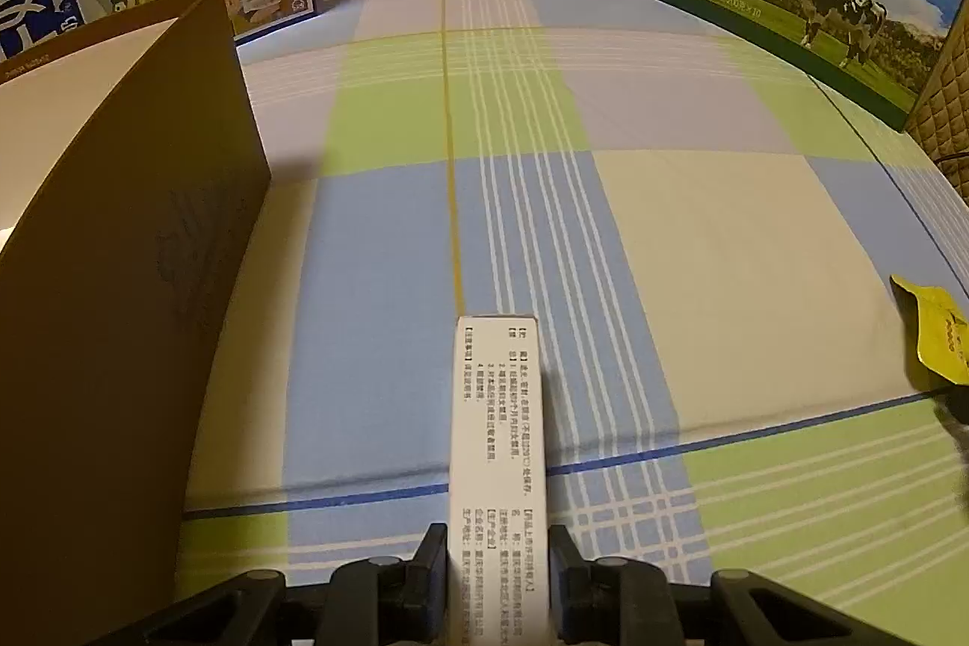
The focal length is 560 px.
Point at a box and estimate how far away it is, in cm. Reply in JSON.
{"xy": [500, 626], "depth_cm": 12.4}
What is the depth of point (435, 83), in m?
0.31
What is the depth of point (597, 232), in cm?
24.7
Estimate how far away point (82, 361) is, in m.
0.12
